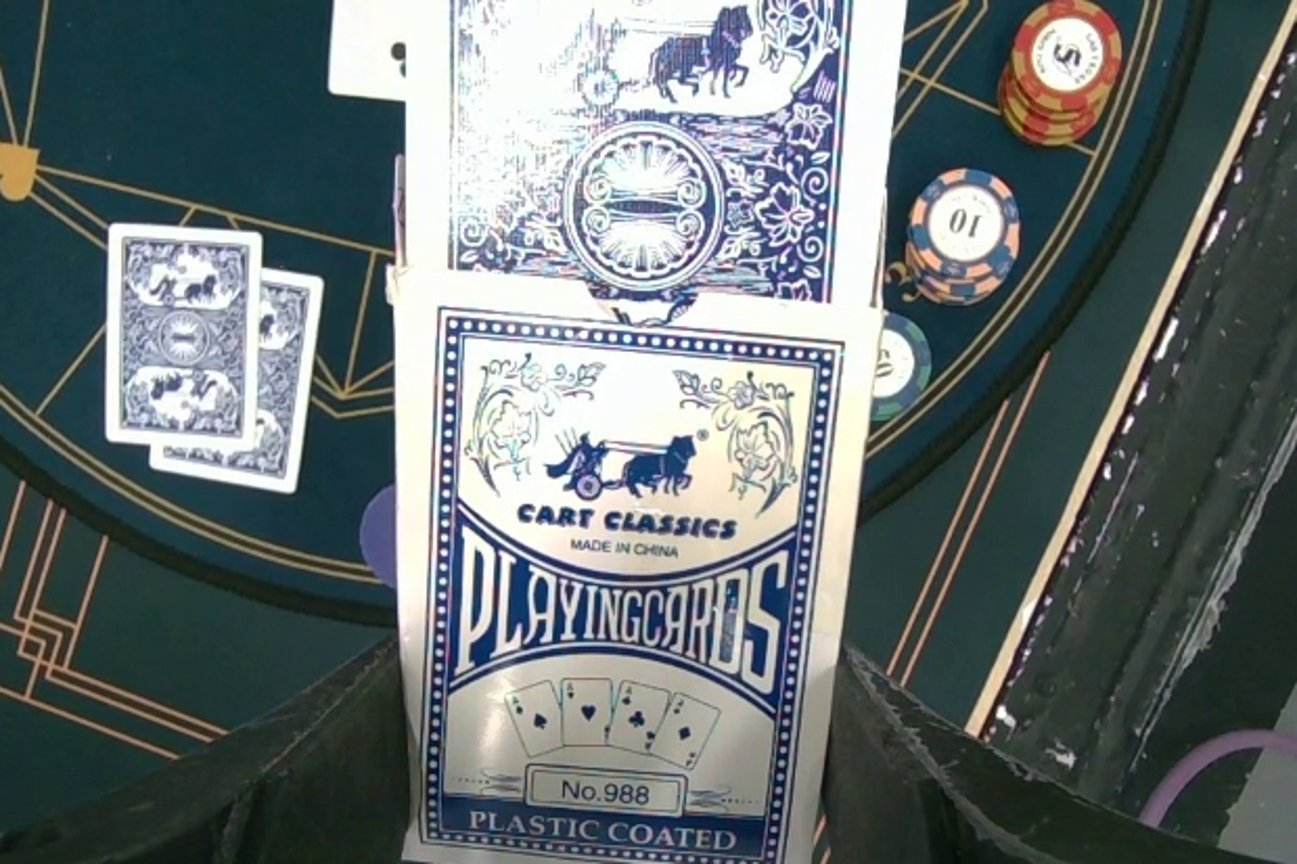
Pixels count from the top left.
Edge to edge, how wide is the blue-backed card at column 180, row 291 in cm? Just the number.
6.3
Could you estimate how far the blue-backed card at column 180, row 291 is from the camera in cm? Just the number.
36.0
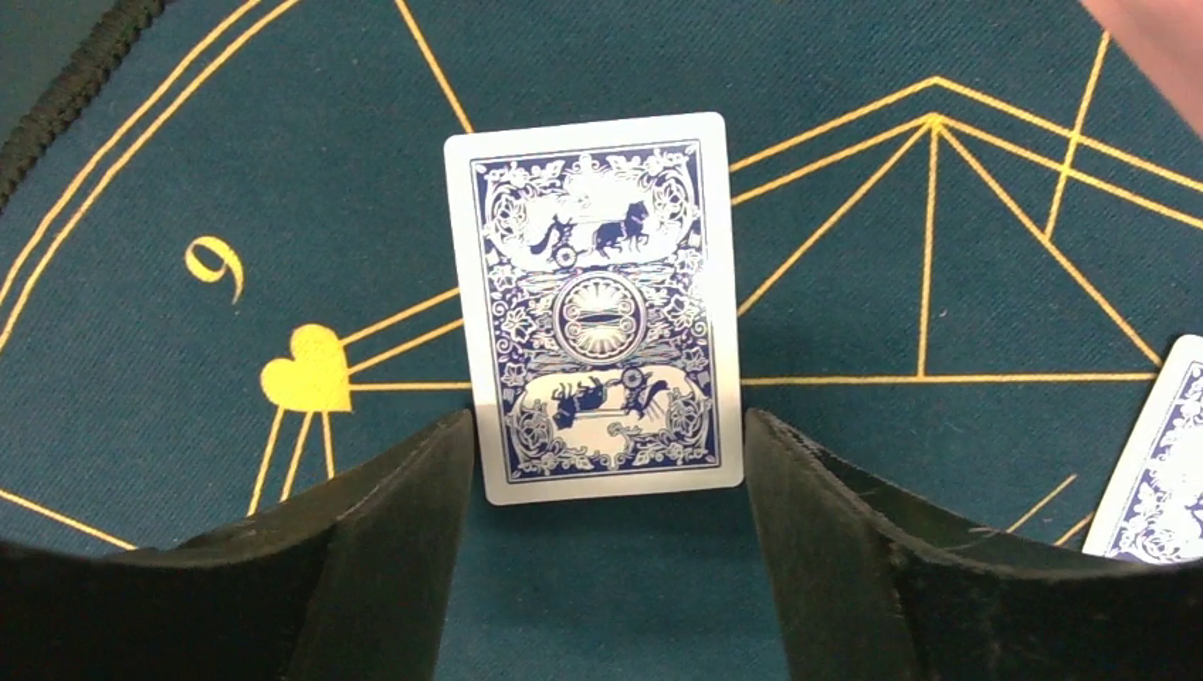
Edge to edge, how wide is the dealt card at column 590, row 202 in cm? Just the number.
6.4
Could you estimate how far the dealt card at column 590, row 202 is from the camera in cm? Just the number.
14.2
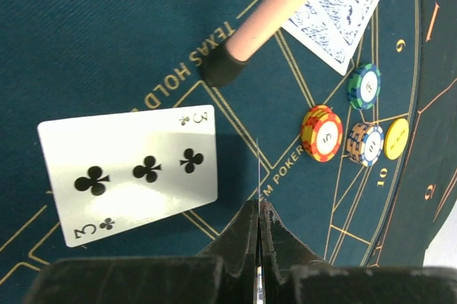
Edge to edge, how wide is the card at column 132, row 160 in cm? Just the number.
6.3
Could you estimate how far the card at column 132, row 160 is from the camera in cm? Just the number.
15.8
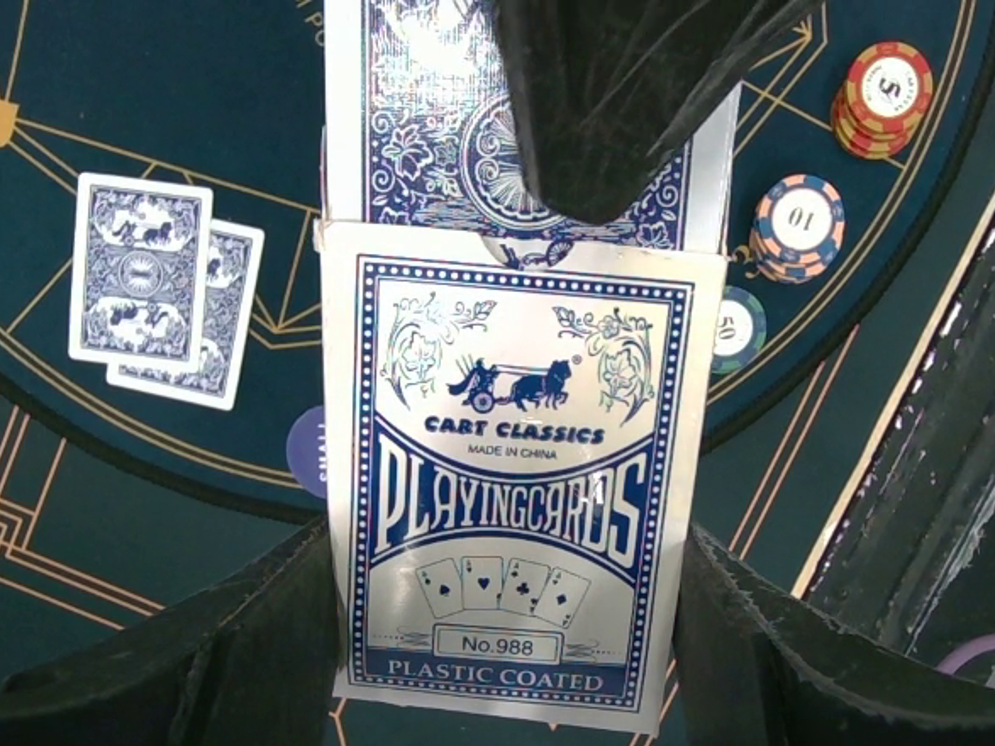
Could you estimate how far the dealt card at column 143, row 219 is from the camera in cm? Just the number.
34.1
